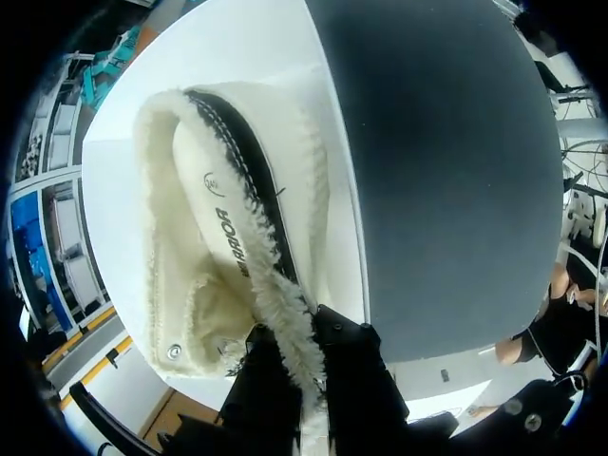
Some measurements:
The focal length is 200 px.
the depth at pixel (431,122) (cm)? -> 15.9
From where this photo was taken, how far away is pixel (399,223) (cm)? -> 19.7
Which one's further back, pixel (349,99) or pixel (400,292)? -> pixel (400,292)
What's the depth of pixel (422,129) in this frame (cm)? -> 16.4
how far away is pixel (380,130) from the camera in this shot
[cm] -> 17.4
